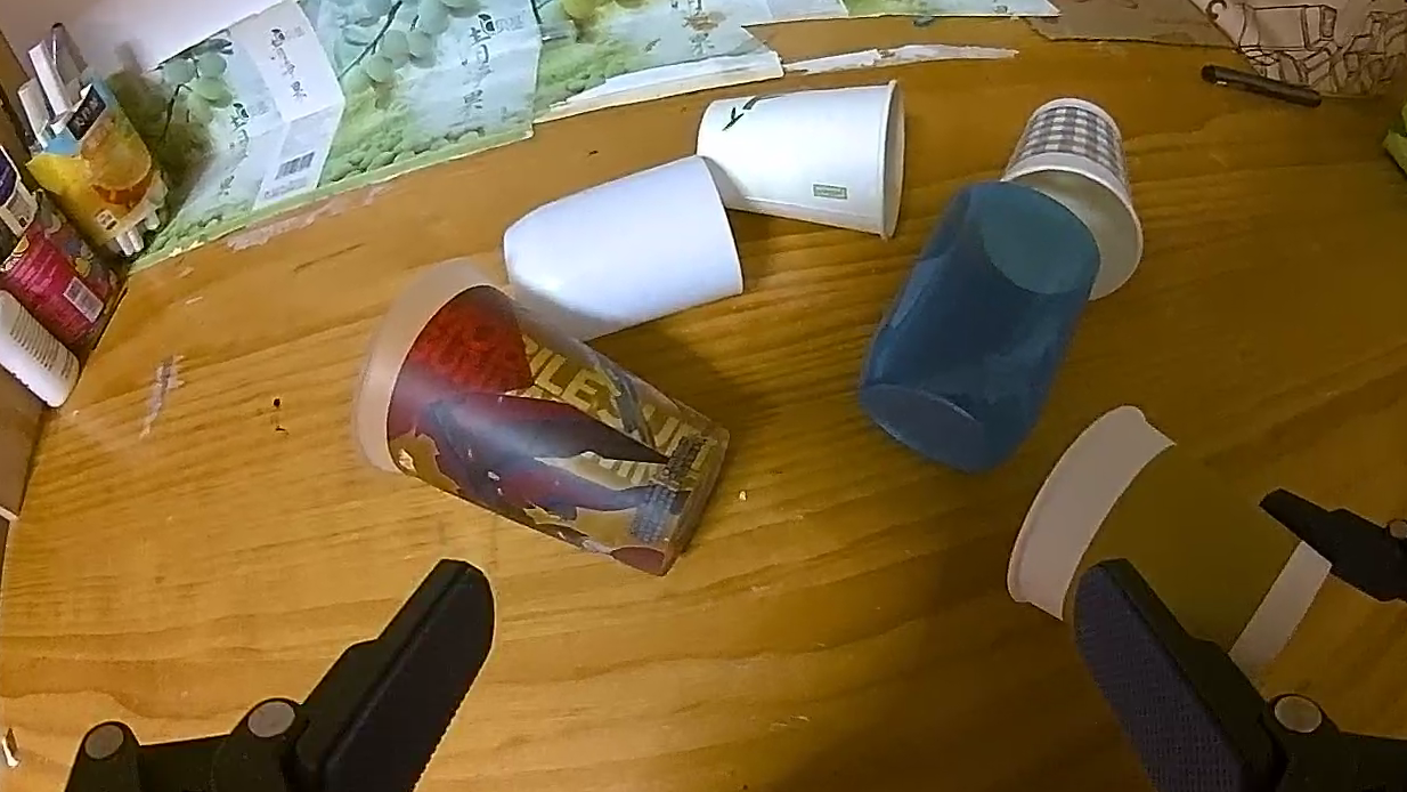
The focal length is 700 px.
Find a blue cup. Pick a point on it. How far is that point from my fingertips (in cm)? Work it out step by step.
Where the fingertips would meet: at (775, 547), depth ≈ 13.1 cm
Blue cup: at (961, 362), depth ≈ 23.2 cm
Forward = object depth - fingertip depth = 23.2 - 13.1 = 10.1 cm
Right of the fingertips ≈ 6.3 cm
Down from the fingertips ≈ -3.6 cm
Distance = sqrt(forward^2 + right^2 + down^2) = sqrt(10.1^2 + 6.3^2 + (-3.6)^2) = 12.4 cm
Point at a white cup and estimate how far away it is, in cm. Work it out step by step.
Location: (639, 249)
Edge pixels: (598, 186), (639, 321)
Apparent size = sqrt((639 - 598)^2 + (321 - 186)^2) = 141 px
True size ≈ 5.8 cm
Distance from the camera = focal length * true size / apparent size = 700 * 5.8 / 141 = 28.8 cm
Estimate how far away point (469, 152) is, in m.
0.372
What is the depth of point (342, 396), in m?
0.289
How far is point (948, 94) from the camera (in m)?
0.385
